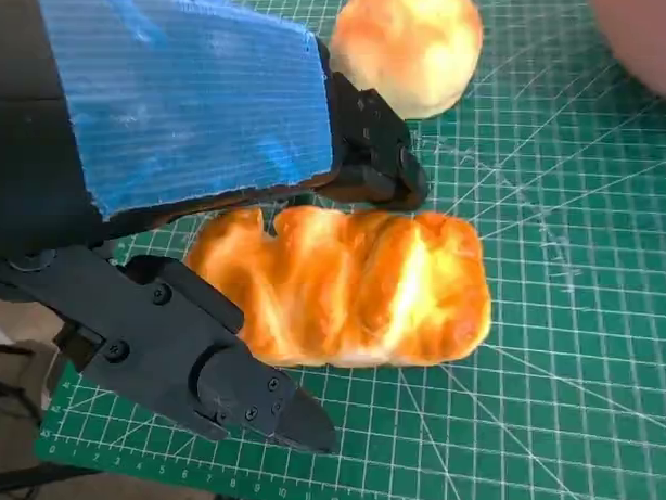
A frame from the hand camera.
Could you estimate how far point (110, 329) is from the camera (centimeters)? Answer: Approximately 7.2cm
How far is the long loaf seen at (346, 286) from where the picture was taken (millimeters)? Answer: Approximately 135mm
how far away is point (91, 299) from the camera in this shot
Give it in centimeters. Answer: Approximately 6.9cm
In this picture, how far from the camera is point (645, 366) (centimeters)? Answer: Approximately 15.9cm
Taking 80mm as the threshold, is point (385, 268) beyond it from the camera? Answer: Yes
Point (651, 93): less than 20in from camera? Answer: Yes
